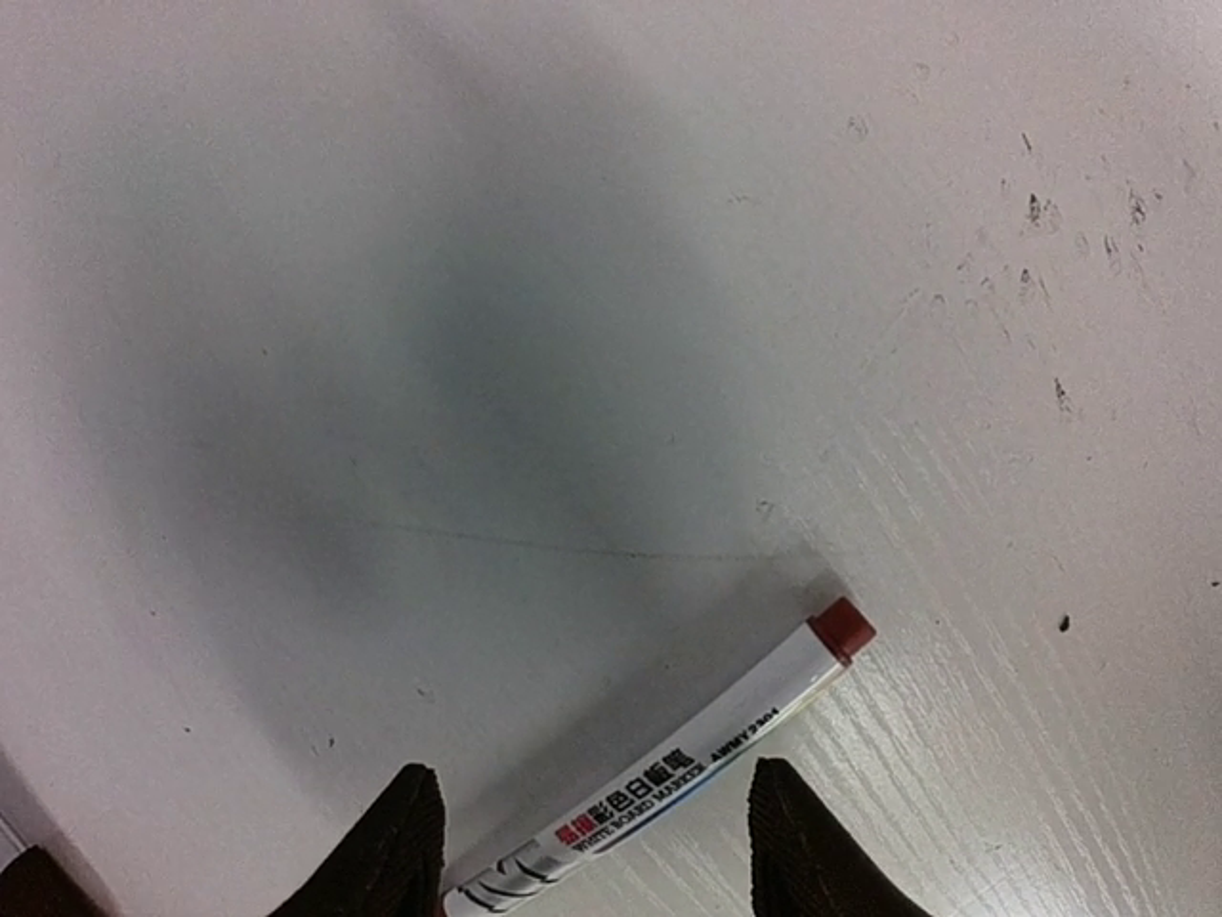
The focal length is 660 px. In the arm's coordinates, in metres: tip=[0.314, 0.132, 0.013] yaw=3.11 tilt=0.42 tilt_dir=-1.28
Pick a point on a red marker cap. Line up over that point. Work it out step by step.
Red marker cap: at (842, 625)
Going straight down, the gripper lands at: (624, 735)
Error right in the image ≈ 0.037 m
Error up in the image ≈ 0.022 m
Image right, in the arm's axes = (cos(yaw), sin(yaw)) = (cos(3.11), sin(3.11)) = (-1.000, 0.032)
Image up, in the arm's axes = (-sin(yaw), cos(yaw)) = (-0.032, -1.000)
Move = error right · image right + error up · image up = 0.037 · (-1.000, 0.032) + 0.022 · (-0.032, -1.000) = (-0.038, -0.021) m
Goal = tip + move = (0.314, 0.132) + (-0.038, -0.021) = (0.276, 0.111) m
Distance to move = √((-0.038)² + (-0.021)²) = 0.043 m
Lined up before the move (within 0.02 m)? 0.043 ≥ 0.02, so no
